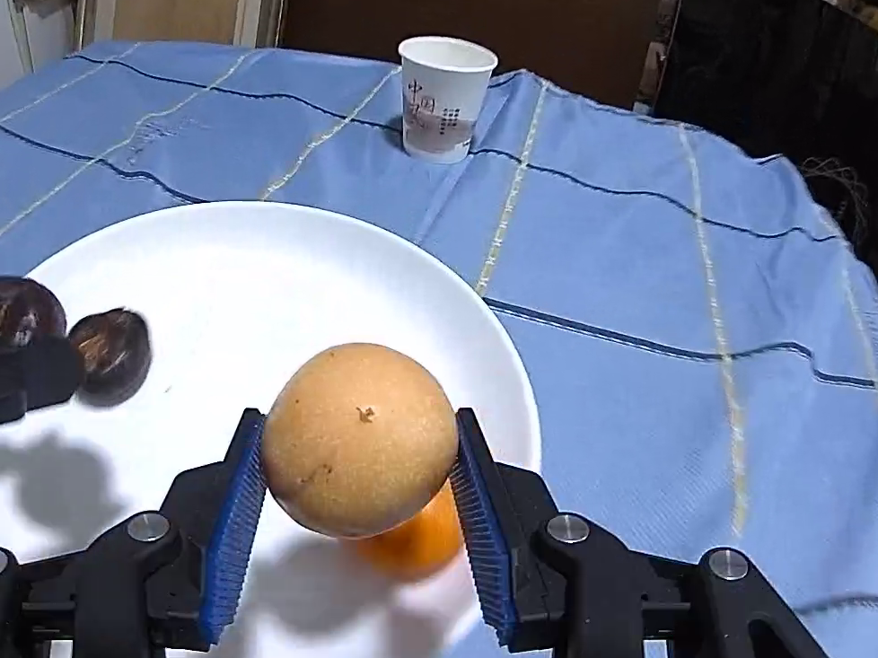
**camera-relative depth of the pale round fruit at (359, 435) versus the orange at (419, 545): farther or closer?**
closer

**Can you confirm whether the pale round fruit at (359, 435) is wider than 2 centimeters?**
yes

**To place the pale round fruit at (359, 435) at the orange at (419, 545), would a person move it down or up in the picture?**
down

